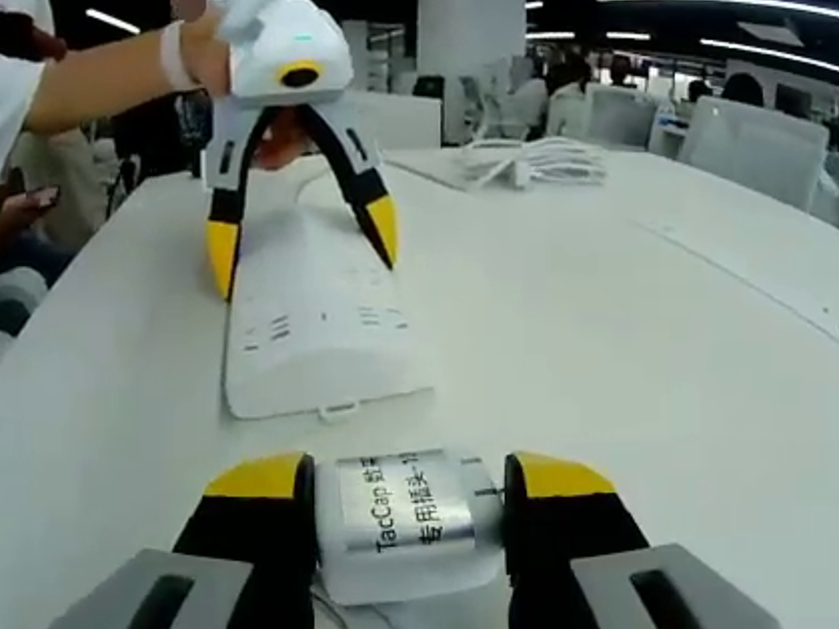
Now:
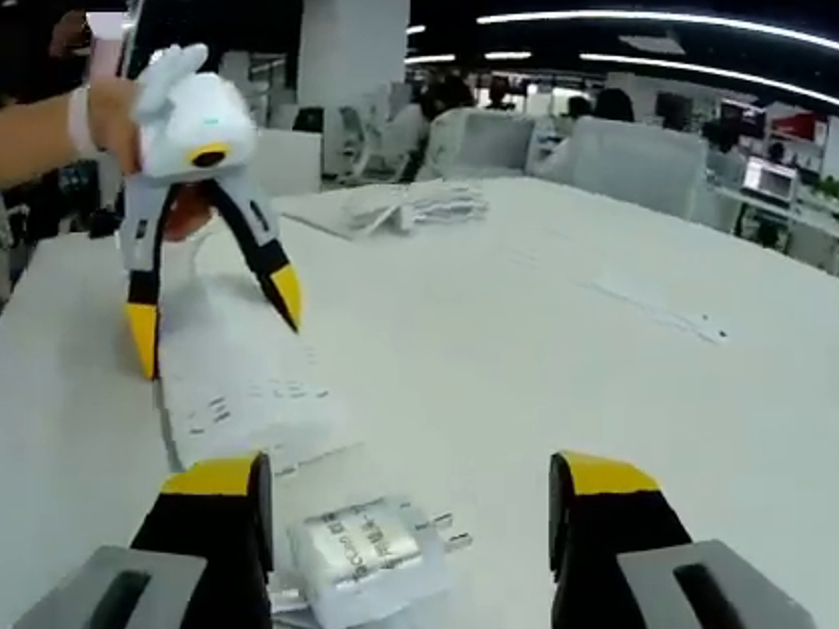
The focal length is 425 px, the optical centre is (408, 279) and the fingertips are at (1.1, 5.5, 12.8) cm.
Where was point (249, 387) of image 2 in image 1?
[319, 309]
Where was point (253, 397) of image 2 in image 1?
[321, 319]
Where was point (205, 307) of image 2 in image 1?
[292, 232]
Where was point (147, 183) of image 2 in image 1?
[235, 105]
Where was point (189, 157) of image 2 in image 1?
[278, 75]
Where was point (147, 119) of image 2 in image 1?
[234, 38]
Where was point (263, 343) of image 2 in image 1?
[348, 271]
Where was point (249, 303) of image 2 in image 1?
[342, 235]
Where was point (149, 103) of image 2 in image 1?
[235, 21]
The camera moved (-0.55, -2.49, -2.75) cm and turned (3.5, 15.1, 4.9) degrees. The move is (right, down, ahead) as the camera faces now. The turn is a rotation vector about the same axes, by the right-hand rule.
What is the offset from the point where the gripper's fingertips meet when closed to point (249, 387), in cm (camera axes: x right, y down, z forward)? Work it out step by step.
In image 1: (319, 309)
Lens distortion: too large to triangulate
Depth by eye ≈ 19.8 cm
Right of the camera ≈ -8.0 cm
Down from the camera ≈ 5.4 cm
From the fingertips = (right, down, depth) - fingertips = (-8.0, 5.4, 19.8) - (1.1, 5.5, 12.8) = (-9.1, -0.1, 7.0) cm
Between the fingers? no
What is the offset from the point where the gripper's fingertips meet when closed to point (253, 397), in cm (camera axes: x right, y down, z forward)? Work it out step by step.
In image 1: (321, 319)
Lens distortion: too large to triangulate
Depth by eye ≈ 19.1 cm
Right of the camera ≈ -7.5 cm
Down from the camera ≈ 5.8 cm
From the fingertips = (right, down, depth) - fingertips = (-7.5, 5.8, 19.1) - (1.1, 5.5, 12.8) = (-8.6, 0.3, 6.3) cm
Between the fingers? no
